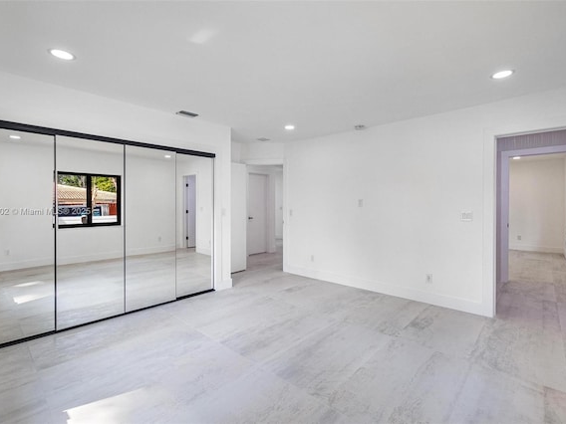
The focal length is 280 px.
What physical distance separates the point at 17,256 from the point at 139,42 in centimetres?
270

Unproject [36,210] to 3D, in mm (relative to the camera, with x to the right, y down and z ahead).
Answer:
(-2682, -16, 3052)

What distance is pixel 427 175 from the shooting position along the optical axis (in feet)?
13.0

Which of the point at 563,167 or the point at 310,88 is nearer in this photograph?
the point at 310,88

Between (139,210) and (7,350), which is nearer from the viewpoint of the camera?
(7,350)

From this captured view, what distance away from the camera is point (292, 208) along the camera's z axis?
222 inches

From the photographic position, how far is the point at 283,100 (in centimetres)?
333

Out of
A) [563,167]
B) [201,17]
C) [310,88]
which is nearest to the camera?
[201,17]

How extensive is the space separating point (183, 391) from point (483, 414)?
2.07m

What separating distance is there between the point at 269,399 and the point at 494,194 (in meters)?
3.44

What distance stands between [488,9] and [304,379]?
113 inches

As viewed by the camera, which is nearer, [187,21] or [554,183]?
[187,21]

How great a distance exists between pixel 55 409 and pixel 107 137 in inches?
108

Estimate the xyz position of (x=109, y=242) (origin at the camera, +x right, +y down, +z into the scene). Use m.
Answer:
(-2.29, 0.40, 3.69)

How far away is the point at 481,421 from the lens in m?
1.79

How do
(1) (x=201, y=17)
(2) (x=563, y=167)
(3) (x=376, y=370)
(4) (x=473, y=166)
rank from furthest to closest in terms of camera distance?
(2) (x=563, y=167) > (4) (x=473, y=166) > (3) (x=376, y=370) > (1) (x=201, y=17)

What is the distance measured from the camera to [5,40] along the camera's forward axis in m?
2.13

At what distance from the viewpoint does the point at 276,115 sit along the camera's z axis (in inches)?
154

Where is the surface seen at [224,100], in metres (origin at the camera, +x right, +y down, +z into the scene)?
(-0.69, -1.33, 3.33)

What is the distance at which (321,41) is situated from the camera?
2115mm

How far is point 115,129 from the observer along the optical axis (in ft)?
11.0

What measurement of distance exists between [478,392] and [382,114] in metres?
3.23

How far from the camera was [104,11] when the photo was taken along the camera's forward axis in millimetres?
1792
